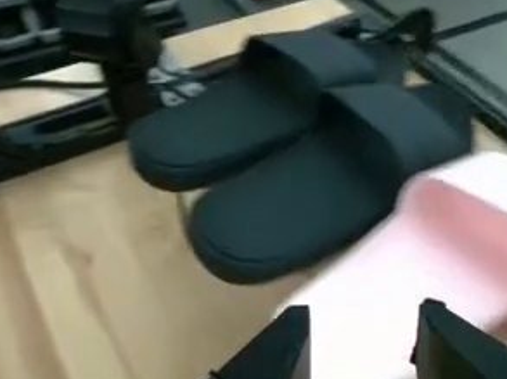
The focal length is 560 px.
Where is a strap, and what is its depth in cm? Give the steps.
Location: (307, 63)
Edge pixels: (250, 72), (373, 59)
Apparent size = √((373 - 250)² + (72 - 59)²) = 124 px
True size ≈ 9.4 cm
Depth = focal length · true size / apparent size = 560 · 9.4 / 124 = 42.5 cm
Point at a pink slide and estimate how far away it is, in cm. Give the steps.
Location: (502, 217)
Edge pixels: (395, 212), (487, 327)
Apparent size = √((487 - 395)² + (327 - 212)²) = 147 px
True size ≈ 8.8 cm
Depth = focal length · true size / apparent size = 560 · 8.8 / 147 = 33.5 cm
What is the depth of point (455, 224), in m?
0.325
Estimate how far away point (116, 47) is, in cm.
55.0
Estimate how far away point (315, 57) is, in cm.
41.2
